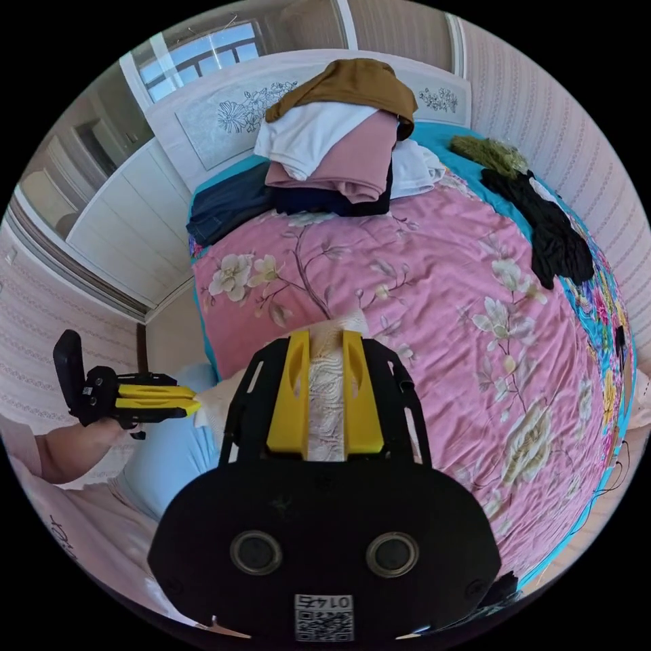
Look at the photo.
**If I'm looking through this camera, how far away is point (378,402)? Reply in plain English.**
That's 7.3 cm.

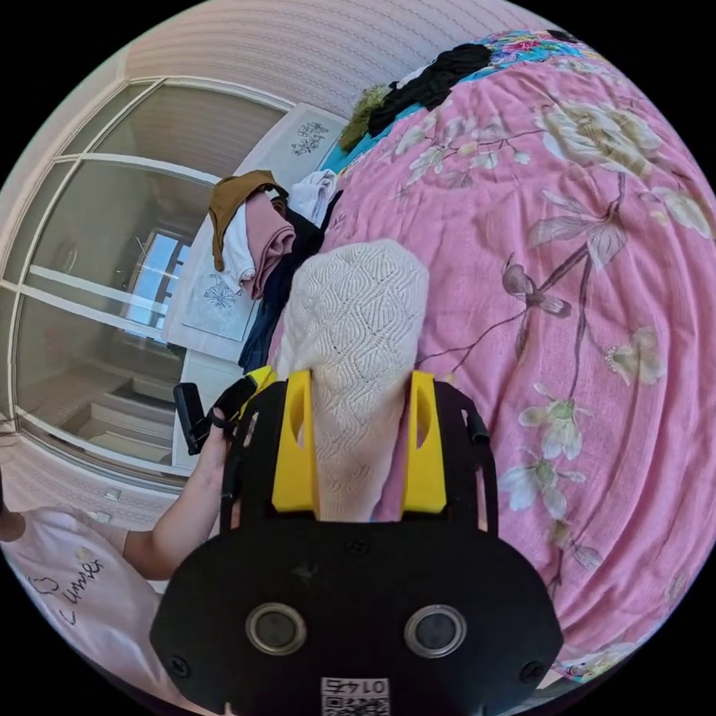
**If I'm looking through this camera, how far away is point (460,280)? Reply in plain English.**
That's 14.9 cm.

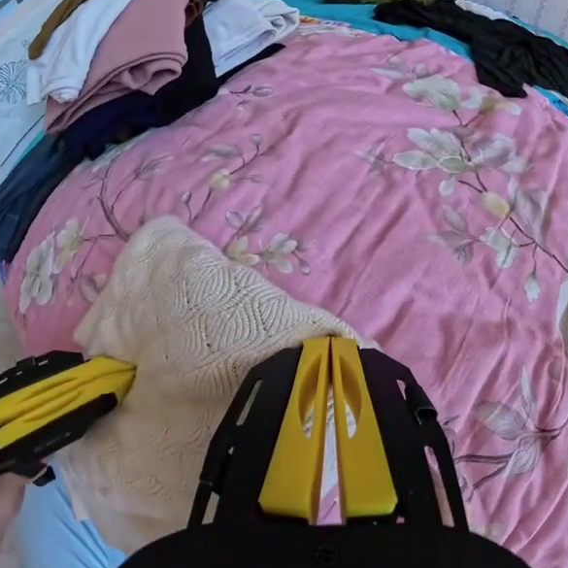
**If I'm looking through this camera, how far away is point (274,551)? Reply in plain English.**
That's 3.6 cm.

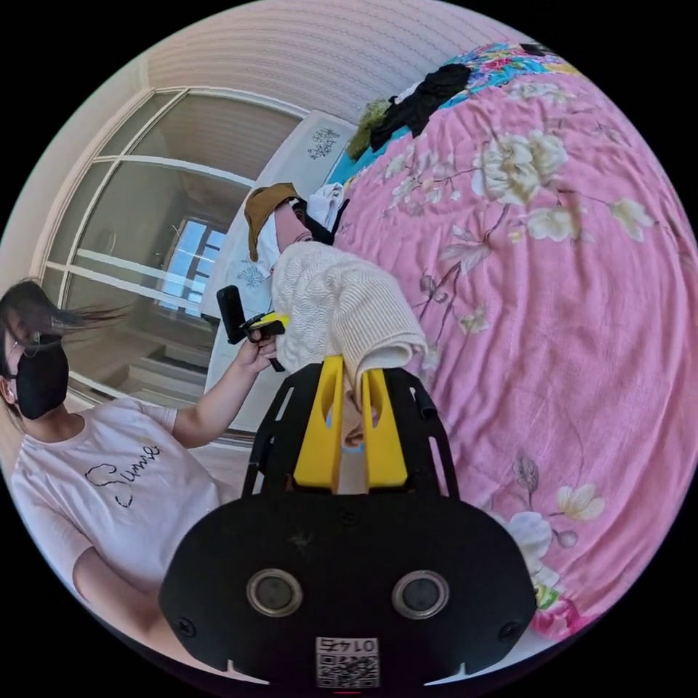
**If I'm looking through this camera, how far away is point (323,225)? Reply in plain English.**
That's 53.6 cm.

